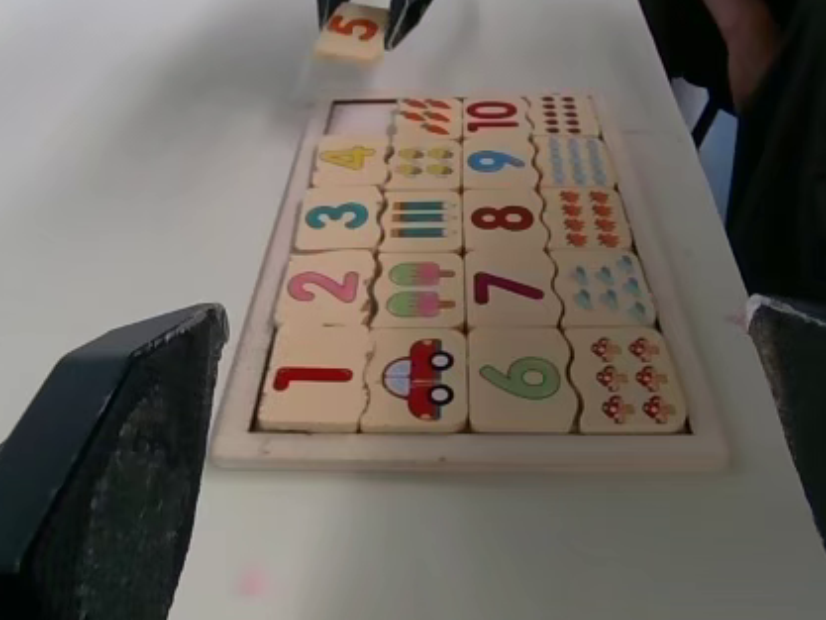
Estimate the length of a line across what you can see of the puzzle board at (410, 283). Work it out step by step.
True size ≈ 13.4 cm
Edges: (260, 283), (672, 283)
Size in the image = 672 - 260 = 412 px
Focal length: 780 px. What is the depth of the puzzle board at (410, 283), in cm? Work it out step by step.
Depth = focal length · true size / size in the image = 780 · 13.4 / 412 = 25.4 cm
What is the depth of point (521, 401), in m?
0.213
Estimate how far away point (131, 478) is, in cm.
7.0
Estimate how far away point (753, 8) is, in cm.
88.3
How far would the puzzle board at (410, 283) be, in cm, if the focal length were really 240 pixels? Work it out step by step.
Depth = focal length · true size / size in the image = 240 · 13.4 / 412 = 7.8 cm
